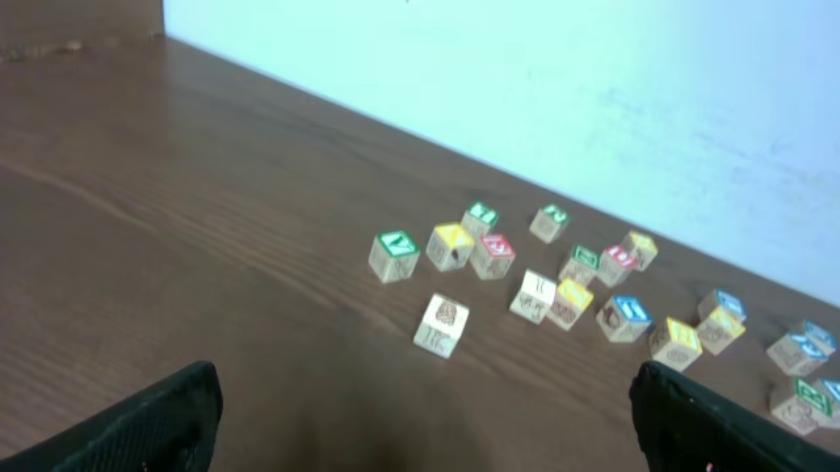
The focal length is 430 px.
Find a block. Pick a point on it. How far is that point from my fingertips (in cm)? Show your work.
Where the fingertips would meet: pixel (419, 387), depth ≈ 9.5 cm
Block: pixel (436, 338), depth ≈ 31.4 cm
Forward = object depth - fingertip depth = 31.4 - 9.5 = 21.9 cm
Right of the fingertips ≈ 1.1 cm
Down from the fingertips ≈ 4.2 cm
Total distance = √(forward² + right² + down²) = √(21.9² + 1.1² + 4.2²) = 22.3 cm
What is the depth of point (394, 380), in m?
0.296
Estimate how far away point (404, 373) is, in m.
0.304
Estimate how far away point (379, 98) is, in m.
0.602
